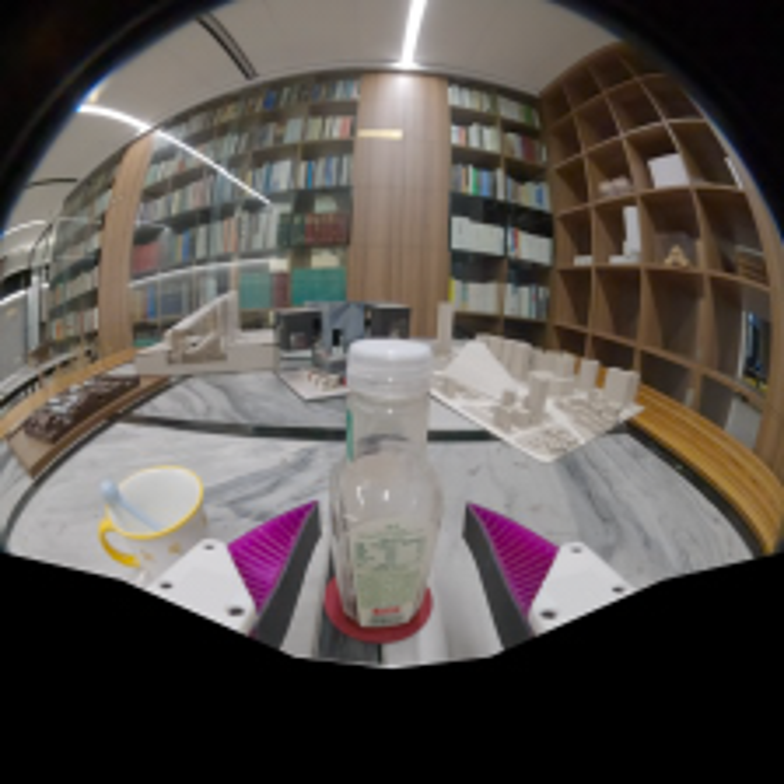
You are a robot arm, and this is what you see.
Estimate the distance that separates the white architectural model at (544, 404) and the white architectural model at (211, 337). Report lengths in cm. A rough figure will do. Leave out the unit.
92
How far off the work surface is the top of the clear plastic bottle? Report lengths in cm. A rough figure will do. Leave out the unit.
21
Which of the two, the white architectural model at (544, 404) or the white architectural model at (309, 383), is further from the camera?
white architectural model at (309, 383)
